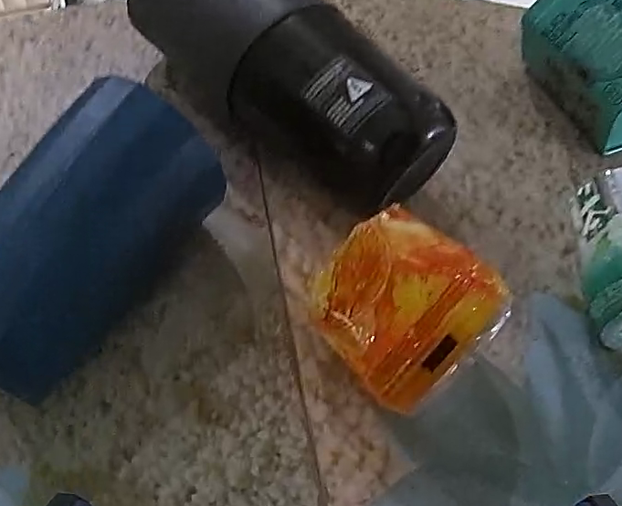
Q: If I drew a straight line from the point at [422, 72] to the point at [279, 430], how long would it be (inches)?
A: 9
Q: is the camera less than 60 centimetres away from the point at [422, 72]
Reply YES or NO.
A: YES.
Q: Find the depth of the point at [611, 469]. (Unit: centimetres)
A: 22
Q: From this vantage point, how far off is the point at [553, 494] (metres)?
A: 0.21
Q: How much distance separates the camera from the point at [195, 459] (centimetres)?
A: 20
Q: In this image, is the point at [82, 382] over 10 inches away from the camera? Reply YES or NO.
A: NO.
